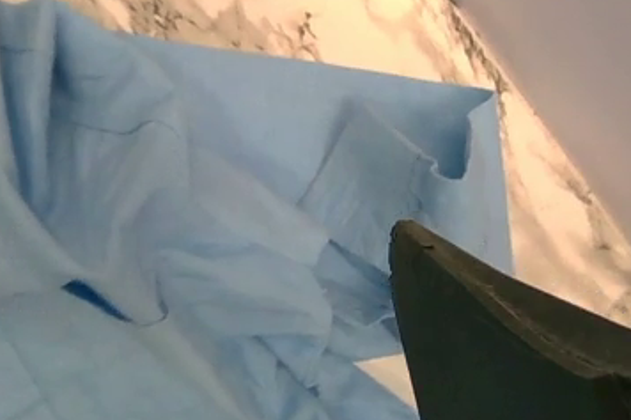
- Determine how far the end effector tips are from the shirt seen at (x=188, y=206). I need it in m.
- From the fingertips, the distance to the shirt comes to 0.127 m.
